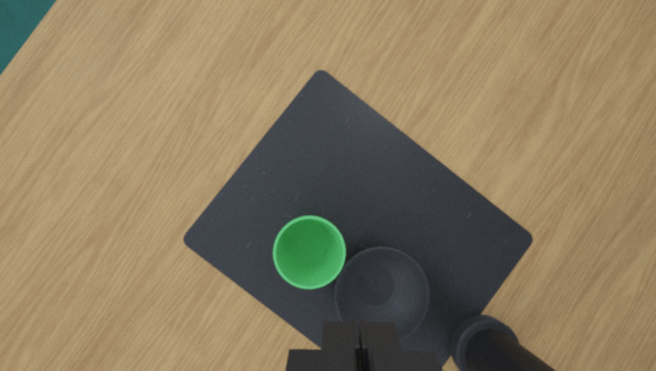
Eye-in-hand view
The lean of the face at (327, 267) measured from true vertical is 10 deg.
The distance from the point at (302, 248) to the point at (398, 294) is 146 mm.
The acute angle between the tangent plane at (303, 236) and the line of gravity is 90 deg.
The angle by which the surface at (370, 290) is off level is 0 deg.
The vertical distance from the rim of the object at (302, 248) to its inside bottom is 70 mm.
